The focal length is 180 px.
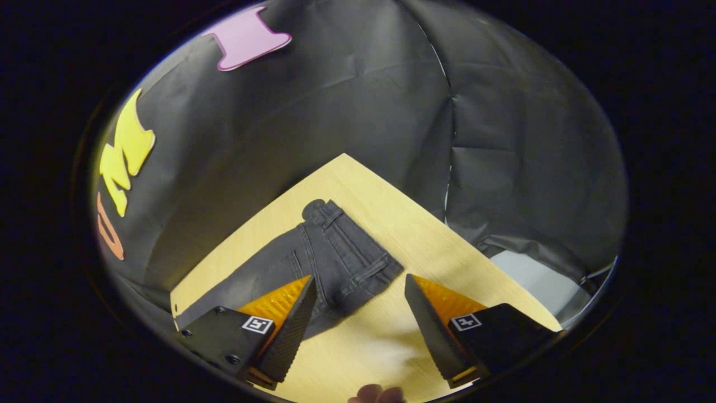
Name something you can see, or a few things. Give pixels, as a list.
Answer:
- waist [349,254]
- pale floor [531,279]

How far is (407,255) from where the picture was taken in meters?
0.18

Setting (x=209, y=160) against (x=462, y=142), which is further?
(x=462, y=142)

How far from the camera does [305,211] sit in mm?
308

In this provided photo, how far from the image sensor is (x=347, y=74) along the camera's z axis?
29.7 cm

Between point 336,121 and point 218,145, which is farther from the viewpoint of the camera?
point 336,121

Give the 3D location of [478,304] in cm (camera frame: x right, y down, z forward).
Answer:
(7.6, 7.2, 7.9)

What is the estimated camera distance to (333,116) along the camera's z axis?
35.4 centimetres

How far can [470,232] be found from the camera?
2.724ft

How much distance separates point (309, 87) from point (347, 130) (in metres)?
0.15

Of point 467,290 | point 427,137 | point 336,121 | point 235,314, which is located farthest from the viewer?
point 427,137

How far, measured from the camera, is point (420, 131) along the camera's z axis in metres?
0.48

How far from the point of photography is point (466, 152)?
557 mm

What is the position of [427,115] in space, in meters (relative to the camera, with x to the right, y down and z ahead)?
(0.209, -0.315, 0.459)

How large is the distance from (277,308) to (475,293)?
0.17m

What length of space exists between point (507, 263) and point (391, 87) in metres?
1.08

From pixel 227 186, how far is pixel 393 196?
0.35 meters

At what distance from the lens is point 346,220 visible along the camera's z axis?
25.3 cm
